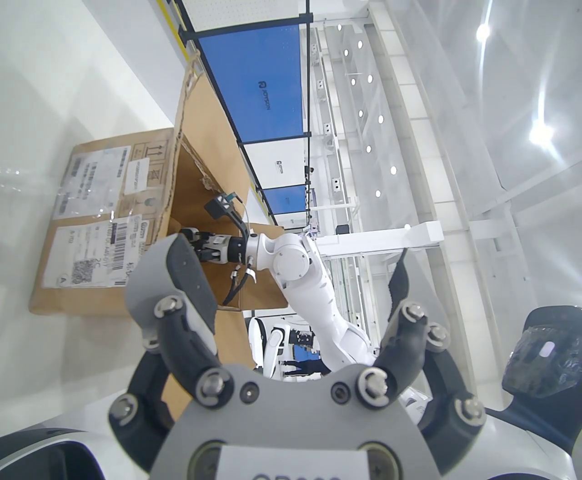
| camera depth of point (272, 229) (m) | 0.61 |
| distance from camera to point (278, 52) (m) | 2.02 |
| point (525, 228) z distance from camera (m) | 3.82 |
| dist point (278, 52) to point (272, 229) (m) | 2.27 |
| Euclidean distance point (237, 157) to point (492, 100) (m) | 5.35 |
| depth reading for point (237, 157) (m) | 0.50 |
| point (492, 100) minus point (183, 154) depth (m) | 3.27 |
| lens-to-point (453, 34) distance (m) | 3.87 |
